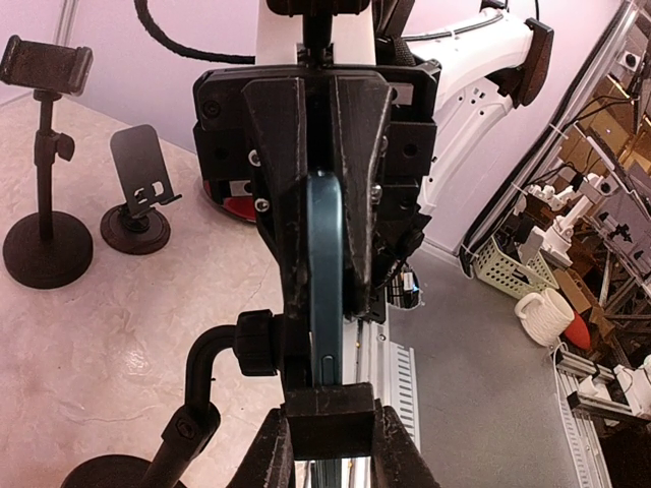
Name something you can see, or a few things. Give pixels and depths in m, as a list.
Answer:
- small desk stand [138, 173]: 0.360 m
- phone stand [203, 382]: 0.131 m

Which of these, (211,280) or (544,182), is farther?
(544,182)

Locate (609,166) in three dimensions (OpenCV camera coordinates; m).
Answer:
(0.494, -0.137, 0.481)

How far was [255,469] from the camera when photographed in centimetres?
6.2

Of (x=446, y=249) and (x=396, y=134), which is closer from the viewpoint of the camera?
(x=396, y=134)

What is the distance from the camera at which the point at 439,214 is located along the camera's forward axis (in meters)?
0.728

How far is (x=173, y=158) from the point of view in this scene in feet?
1.886

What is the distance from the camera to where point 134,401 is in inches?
10.42

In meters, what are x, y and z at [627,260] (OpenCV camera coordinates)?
(3.146, 0.168, 2.841)

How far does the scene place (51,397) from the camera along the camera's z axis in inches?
8.80

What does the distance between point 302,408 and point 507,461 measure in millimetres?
459

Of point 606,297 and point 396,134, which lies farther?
point 606,297

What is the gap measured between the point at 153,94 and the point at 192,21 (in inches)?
6.75

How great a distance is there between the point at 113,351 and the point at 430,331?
17.01 inches

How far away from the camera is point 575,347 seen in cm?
157.9

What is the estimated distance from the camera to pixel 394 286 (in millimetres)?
568

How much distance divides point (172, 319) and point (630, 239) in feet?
15.171

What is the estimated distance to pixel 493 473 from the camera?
0.356 meters
